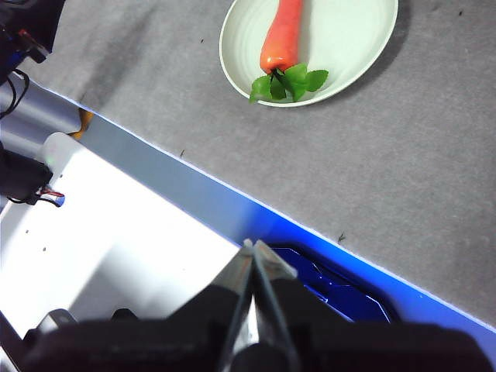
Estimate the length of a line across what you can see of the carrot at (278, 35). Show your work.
Physical size: about 3.4 cm
Edge pixels: (267, 35), (298, 37)
Size in pixels = sqrt((298 - 267)^2 + (37 - 35)^2) = 31 px
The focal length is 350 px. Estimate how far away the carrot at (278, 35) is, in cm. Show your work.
Depth = focal length * physical size / size in pixels = 350 * 3.4 / 31 = 38.4 cm
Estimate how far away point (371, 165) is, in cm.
33.5
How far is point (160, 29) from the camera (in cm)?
49.9
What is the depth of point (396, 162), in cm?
32.6
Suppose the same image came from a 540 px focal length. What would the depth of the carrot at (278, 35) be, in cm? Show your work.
Depth = focal length * physical size / size in pixels = 540 * 3.4 / 31 = 59.2 cm
